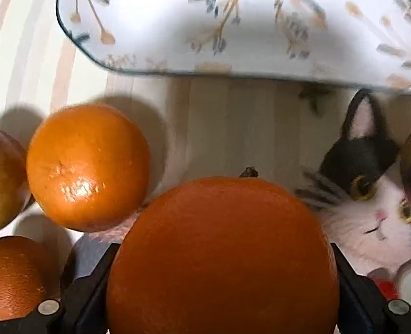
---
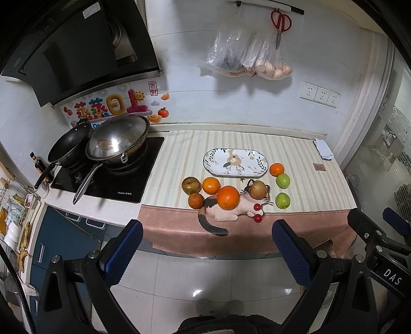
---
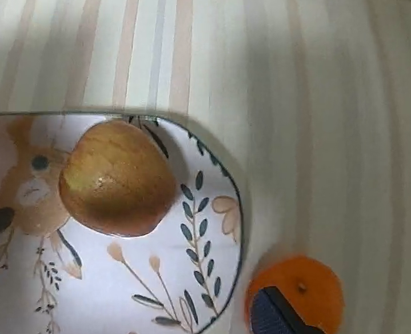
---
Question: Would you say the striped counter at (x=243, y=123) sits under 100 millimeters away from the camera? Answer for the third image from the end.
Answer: No.

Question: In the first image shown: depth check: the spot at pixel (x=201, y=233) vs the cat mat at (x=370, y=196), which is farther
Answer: The cat mat at (x=370, y=196).

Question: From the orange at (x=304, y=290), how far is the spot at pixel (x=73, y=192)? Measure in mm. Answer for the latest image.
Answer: 140 millimeters.

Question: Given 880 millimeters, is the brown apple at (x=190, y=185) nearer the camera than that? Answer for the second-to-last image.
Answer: Yes.

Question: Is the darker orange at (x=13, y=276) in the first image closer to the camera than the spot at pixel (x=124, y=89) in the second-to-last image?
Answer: Yes.

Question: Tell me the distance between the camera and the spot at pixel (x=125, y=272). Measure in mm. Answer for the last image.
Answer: 222 millimeters.

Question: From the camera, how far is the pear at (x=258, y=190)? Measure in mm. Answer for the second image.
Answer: 532 millimeters.

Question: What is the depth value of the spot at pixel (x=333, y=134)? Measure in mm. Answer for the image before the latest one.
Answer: 759 millimeters.

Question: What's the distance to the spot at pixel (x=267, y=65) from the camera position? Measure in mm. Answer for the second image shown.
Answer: 474 millimeters.

